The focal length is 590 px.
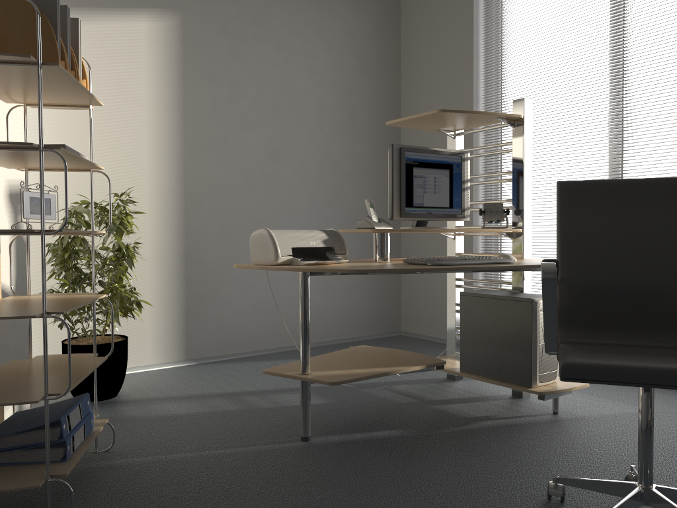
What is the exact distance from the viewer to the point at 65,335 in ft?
11.5

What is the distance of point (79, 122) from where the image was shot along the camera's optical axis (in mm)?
3507

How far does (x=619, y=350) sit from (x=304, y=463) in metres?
1.22

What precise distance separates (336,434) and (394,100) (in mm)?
3248

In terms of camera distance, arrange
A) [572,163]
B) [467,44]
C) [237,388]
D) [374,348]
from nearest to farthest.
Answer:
[374,348] < [237,388] < [572,163] < [467,44]

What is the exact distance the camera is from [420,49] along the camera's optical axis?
483 cm

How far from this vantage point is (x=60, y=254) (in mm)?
2891

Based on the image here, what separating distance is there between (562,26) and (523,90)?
0.47 meters

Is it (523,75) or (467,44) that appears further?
(467,44)

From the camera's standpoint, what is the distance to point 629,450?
2.33m

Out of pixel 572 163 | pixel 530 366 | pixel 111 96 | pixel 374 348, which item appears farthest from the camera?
pixel 572 163

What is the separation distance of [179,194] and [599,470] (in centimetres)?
291

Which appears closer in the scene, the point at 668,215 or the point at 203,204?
the point at 668,215

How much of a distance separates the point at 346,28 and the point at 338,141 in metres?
0.91

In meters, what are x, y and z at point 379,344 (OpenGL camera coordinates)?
(0.32, -0.71, -4.60)

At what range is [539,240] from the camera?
417 centimetres

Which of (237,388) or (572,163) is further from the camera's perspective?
(572,163)

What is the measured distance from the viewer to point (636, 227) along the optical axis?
1.92 meters

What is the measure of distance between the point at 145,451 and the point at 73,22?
65.8 inches

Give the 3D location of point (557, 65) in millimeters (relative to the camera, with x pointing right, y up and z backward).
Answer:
(1448, 1251, -3886)

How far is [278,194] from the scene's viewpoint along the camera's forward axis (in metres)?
4.33

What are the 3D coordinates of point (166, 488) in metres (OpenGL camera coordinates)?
(-0.58, -0.80, -2.00)

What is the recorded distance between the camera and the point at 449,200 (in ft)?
10.1
